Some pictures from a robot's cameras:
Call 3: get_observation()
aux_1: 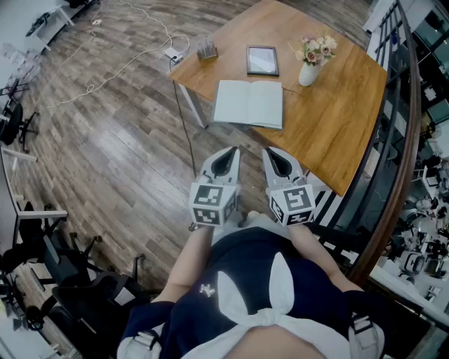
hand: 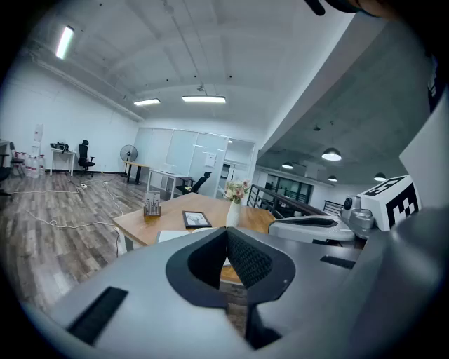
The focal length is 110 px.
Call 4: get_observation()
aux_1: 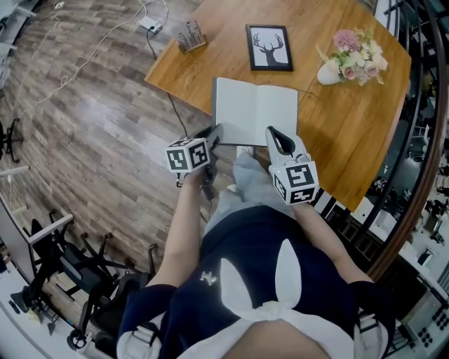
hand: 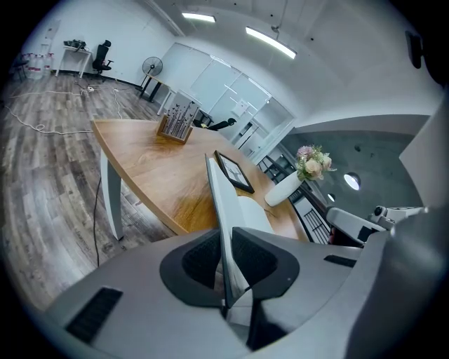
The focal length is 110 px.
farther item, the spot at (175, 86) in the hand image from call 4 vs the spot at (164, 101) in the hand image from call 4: the spot at (175, 86) in the hand image from call 4
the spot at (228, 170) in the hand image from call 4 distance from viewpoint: 0.4 meters
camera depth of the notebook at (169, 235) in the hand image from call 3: 0.4 meters
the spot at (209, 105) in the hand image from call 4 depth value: 2.9 meters
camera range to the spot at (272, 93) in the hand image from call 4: 2.4 meters
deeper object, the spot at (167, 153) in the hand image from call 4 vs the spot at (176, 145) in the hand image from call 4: the spot at (176, 145) in the hand image from call 4
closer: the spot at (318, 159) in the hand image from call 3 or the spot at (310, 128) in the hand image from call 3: the spot at (310, 128) in the hand image from call 3
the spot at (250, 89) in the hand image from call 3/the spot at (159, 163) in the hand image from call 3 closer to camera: the spot at (250, 89) in the hand image from call 3
